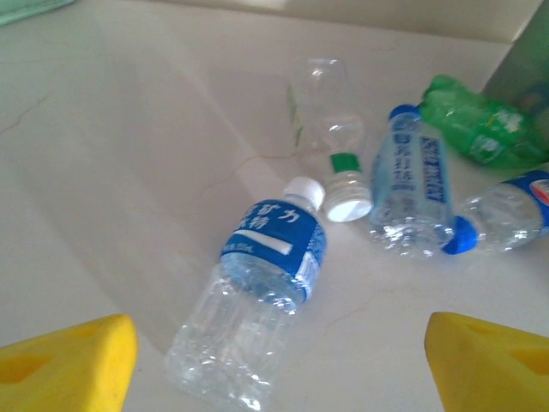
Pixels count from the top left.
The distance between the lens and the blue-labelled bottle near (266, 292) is 20 centimetres.
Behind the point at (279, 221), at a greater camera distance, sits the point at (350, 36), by 29 centimetres.
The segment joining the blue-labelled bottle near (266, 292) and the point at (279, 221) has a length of 4 centimetres.
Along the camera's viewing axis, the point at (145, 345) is 21 centimetres out.
